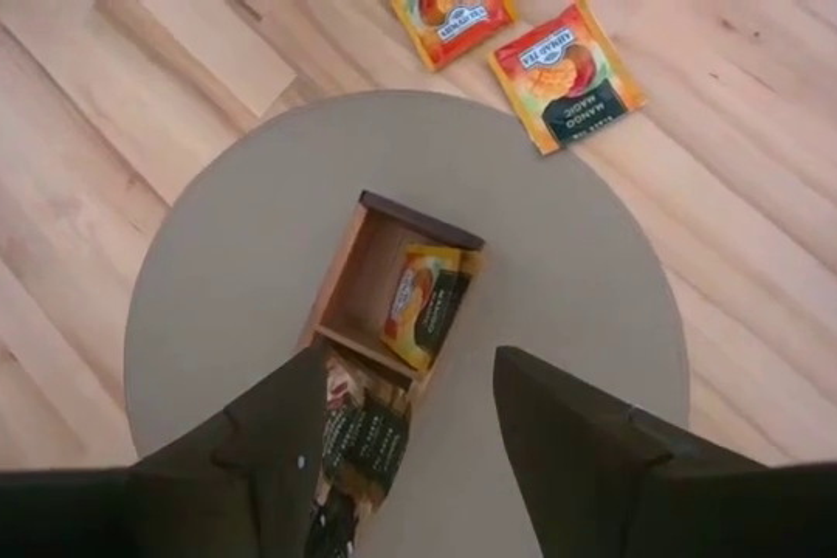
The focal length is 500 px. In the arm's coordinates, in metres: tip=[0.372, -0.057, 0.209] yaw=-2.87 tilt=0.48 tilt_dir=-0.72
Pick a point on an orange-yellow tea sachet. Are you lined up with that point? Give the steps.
Orange-yellow tea sachet: pixel (566, 82)
Where the gripper would land: (479, 326)
Error right in the picture ≈ 0.054 m
Error up in the picture ≈ 0.148 m
Picture right, in the arm's axes = (cos(yaw), sin(yaw)) = (cos(-2.87), sin(-2.87)) = (-0.963, -0.268)
Picture up, in the arm's axes = (-sin(yaw), cos(yaw)) = (0.268, -0.963)
Move = error right × picture right + error up × picture up = 0.054 × (-0.963, -0.268) + 0.148 × (0.268, -0.963) = (-0.012, -0.157) m
Target = tip + move = (0.372, -0.057) + (-0.012, -0.157) = (0.360, -0.214) m
Distance to move = √((-0.012)² + (-0.157)²) = 0.157 m
Lined up (within 0.02 m)? 0.157 ≥ 0.02, so no
